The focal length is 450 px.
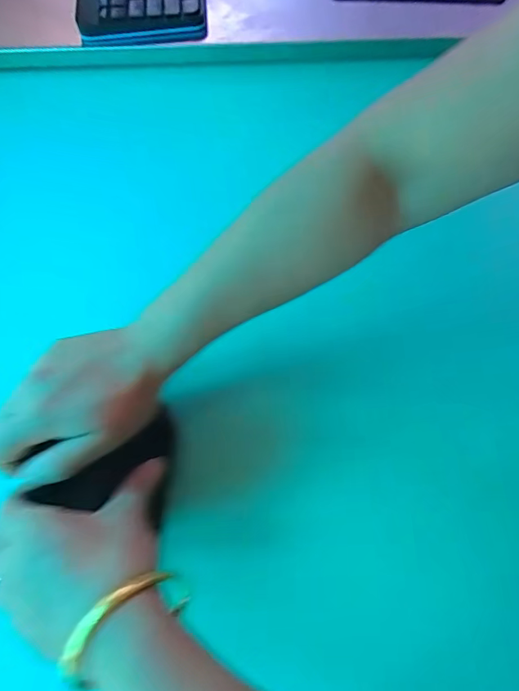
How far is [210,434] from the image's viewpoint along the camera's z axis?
1.296 ft

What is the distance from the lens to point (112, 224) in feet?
2.292

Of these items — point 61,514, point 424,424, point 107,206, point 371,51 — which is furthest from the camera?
point 107,206

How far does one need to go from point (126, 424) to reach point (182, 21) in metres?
0.432

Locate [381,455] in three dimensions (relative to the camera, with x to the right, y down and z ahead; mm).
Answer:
(103, 90, 370)

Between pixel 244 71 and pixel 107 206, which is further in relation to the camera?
pixel 107 206

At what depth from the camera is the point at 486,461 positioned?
0.347 m

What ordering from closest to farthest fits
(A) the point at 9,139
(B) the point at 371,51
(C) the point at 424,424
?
(C) the point at 424,424 → (B) the point at 371,51 → (A) the point at 9,139

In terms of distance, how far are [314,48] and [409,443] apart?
429 millimetres

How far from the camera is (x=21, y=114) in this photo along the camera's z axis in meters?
0.572

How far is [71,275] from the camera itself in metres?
0.726

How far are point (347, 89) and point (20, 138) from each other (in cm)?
42.7

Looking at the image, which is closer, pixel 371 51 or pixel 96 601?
pixel 96 601

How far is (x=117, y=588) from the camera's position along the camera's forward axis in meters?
0.249

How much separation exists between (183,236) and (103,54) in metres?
0.297

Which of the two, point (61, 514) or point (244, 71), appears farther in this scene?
point (244, 71)

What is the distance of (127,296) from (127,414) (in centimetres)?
47.6

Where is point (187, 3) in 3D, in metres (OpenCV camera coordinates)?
(-0.078, -0.374, 0.465)

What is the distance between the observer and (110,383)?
0.313m

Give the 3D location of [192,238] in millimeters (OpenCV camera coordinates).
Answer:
(-110, -184, 759)

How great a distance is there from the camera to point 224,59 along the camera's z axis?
48.4 cm

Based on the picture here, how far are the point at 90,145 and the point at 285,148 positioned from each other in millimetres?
266

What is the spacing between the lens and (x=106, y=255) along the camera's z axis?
0.734 m
